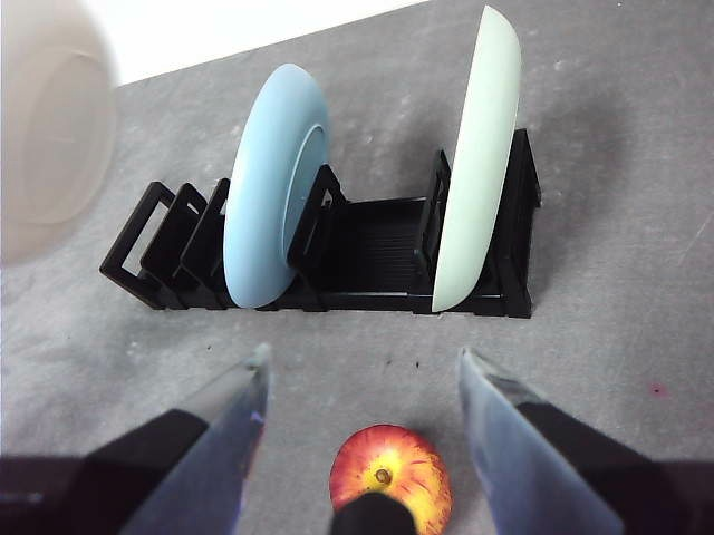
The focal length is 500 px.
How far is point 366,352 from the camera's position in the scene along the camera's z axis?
0.42 metres

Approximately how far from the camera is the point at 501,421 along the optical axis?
0.336ft

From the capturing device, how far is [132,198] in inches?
28.22

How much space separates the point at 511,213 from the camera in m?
0.34

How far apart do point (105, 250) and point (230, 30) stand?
0.42 meters

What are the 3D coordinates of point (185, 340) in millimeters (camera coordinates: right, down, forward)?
(-182, 76, 511)

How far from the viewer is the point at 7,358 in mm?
617

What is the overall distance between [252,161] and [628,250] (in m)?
0.28

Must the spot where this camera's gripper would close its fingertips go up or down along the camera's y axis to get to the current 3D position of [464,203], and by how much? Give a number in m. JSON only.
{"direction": "up", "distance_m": 0.058}

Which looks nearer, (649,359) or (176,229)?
(649,359)

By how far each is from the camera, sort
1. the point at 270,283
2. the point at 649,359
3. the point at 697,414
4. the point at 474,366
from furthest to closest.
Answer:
the point at 270,283, the point at 649,359, the point at 697,414, the point at 474,366

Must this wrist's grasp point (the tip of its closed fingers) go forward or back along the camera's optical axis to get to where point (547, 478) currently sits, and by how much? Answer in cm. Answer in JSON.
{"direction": "back", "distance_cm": 4.9}

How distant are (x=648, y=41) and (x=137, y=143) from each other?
716 mm

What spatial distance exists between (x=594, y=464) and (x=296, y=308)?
40.6 centimetres

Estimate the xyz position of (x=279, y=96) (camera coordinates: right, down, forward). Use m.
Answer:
(-0.058, -0.114, 0.338)

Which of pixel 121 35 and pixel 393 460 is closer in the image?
pixel 393 460

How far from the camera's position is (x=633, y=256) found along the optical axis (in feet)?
1.21

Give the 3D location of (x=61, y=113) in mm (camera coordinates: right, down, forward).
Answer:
(-176, -89, 292)

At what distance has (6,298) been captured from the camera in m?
0.70

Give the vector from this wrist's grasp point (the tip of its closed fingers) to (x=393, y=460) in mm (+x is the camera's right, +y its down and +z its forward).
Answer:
(16, 88, 160)

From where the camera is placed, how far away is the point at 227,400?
9.8cm

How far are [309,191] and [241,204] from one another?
0.384 feet

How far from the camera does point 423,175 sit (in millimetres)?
507

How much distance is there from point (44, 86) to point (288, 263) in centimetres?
19.9

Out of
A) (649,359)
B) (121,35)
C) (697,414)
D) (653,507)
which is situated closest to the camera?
(653,507)

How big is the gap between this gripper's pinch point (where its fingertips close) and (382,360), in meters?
0.28

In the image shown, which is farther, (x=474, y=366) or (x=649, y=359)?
(x=649, y=359)
